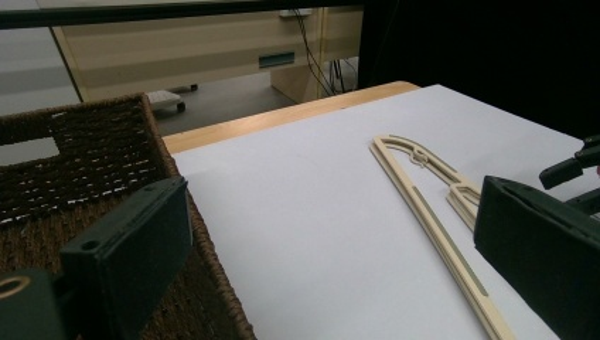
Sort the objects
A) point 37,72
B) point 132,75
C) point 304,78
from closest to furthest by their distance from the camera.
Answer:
point 37,72 → point 132,75 → point 304,78

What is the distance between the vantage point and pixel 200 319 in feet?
0.81

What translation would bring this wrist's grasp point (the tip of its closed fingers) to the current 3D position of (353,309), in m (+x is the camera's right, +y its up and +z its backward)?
(0.036, -0.113, -0.151)

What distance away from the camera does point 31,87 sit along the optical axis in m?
1.09

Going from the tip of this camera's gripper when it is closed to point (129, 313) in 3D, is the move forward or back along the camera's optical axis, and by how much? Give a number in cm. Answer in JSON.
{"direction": "back", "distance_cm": 5.0}

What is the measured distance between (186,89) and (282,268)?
2.12 metres

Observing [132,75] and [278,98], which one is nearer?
[132,75]

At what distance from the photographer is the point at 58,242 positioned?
303mm

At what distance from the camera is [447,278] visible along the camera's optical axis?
0.29 meters

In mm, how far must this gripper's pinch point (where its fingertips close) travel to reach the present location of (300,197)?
269

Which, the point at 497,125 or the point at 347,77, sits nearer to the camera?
the point at 497,125

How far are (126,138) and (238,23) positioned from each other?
49.38 inches

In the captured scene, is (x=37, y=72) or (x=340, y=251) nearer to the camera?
(x=340, y=251)

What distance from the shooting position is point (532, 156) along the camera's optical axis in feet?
1.55

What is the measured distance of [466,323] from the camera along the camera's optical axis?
0.26 metres

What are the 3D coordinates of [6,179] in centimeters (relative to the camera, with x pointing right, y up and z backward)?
(-29.1, -0.9, -30.2)

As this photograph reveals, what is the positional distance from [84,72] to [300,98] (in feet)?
3.80

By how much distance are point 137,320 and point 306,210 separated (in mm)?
299

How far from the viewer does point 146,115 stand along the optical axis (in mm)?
290

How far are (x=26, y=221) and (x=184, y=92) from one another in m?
1.96

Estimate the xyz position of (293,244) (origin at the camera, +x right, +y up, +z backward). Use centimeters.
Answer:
(-0.7, -7.7, -32.1)

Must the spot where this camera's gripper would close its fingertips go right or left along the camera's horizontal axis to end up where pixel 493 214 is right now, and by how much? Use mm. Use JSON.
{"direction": "right", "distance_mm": 44}

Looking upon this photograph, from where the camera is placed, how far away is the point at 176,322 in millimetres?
245

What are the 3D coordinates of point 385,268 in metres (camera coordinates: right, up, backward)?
(0.083, -0.096, -0.299)

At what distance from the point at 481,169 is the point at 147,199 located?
471mm

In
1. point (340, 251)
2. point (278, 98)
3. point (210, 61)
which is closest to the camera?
point (340, 251)

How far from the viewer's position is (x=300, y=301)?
0.883 feet
